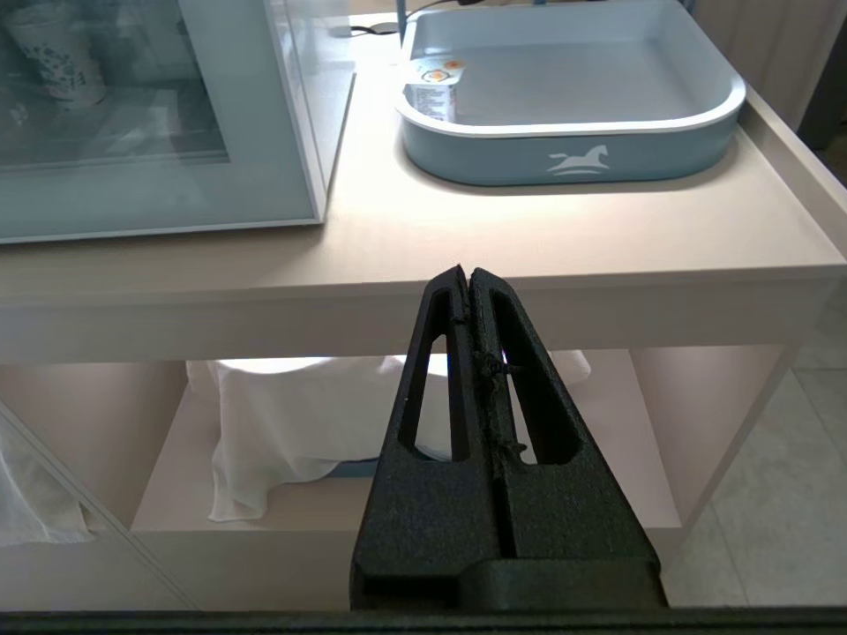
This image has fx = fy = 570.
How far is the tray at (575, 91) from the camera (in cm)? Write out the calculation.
Real span ≈ 34.9 cm
Endpoints: (393, 98), (743, 85)
Apparent span = √((743 - 393)² + (98 - 85)²) = 350 px
Depth = focal length × real span / apparent span = 570 × 34.9 / 350 = 56.8 cm
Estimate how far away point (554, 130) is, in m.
0.532
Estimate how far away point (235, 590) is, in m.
1.058
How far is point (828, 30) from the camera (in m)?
1.008
